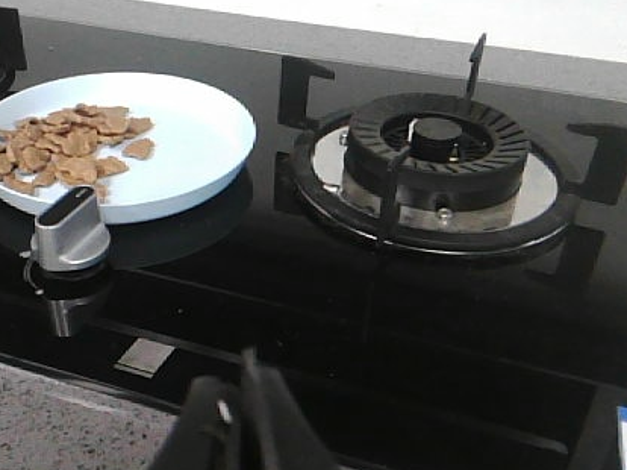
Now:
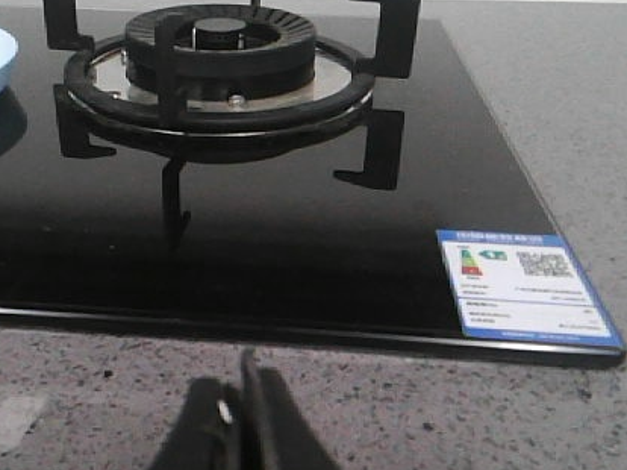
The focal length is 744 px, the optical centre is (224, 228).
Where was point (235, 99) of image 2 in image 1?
[443, 213]
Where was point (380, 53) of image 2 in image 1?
[590, 180]
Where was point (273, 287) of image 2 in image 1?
[464, 445]
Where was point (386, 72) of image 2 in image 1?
[593, 196]
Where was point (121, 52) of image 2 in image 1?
[341, 133]
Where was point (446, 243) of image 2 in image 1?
[624, 423]
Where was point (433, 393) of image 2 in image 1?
out of view
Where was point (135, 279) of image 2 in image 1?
[350, 413]
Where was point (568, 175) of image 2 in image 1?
out of view
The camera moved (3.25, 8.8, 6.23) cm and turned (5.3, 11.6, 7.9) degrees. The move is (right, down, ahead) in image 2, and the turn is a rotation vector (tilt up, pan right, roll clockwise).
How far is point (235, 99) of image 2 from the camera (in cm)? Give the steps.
In image 1: (443, 213)
Lens distortion: small
Corrected for the turn = (443, 213) rotated by (-5.3, -11.6, -7.9) degrees = (288, 262)
Disparity in y = 262 - 99 = 163 px
Pixels from centre = 262 - 228 = 34 px
Depth = (focal length × move down - pixels from centre × move ahead) / disparity = (744 × 8.8 - 34 × 6.23) / 163 = (6547.2 - 211.82) / 163 = 6335.38 / 163 = 38.9 cm
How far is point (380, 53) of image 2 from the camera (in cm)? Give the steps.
In image 1: (590, 180)
Lens distortion: small
Corrected for the turn = (590, 180) rotated by (-5.3, -11.6, -7.9) degrees = (412, 214)
Disparity in y = 214 - 53 = 161 px
Pixels from centre = 214 - 228 = -14 px
Depth = (focal length × move down - pixels from centre × move ahead) / disparity = (744 × 8.8 - (-14) × 6.23) / 161 = (6547.2 - (-87.22)) / 161 = 6634.42 / 161 = 41.2 cm
